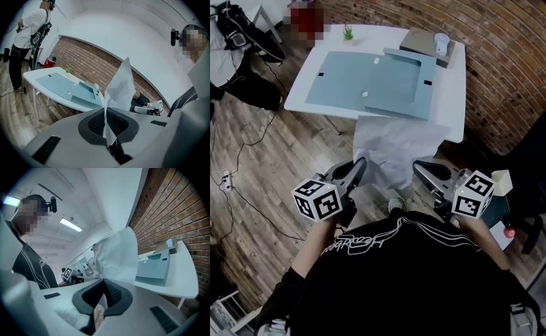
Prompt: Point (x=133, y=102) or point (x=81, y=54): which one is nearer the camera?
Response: point (x=133, y=102)

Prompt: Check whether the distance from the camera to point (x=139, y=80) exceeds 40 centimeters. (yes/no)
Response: yes

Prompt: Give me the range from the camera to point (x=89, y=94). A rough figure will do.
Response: 52 centimeters

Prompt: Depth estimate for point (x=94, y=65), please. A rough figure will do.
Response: 93 centimeters

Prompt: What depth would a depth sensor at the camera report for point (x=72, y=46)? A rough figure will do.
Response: 96 centimeters

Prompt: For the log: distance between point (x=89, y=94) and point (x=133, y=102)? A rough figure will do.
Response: 62 centimeters

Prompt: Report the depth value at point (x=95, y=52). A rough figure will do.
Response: 92 centimeters

